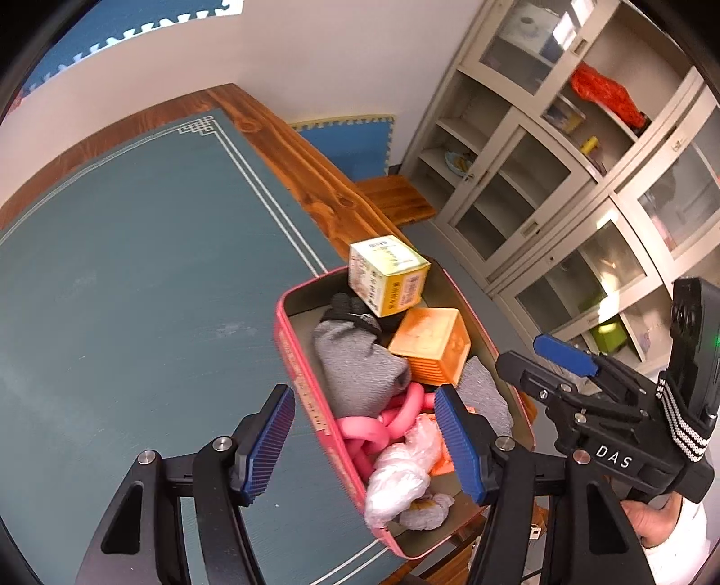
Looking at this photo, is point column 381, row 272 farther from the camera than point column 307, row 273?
nope
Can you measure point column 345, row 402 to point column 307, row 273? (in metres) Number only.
0.152
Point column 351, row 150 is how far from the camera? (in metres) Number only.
1.004
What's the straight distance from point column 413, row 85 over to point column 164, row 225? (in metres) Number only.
1.164
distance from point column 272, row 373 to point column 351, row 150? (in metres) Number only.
1.061
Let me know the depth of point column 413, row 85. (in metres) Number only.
0.872
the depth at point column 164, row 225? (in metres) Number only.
0.268
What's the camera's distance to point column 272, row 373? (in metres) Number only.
0.242
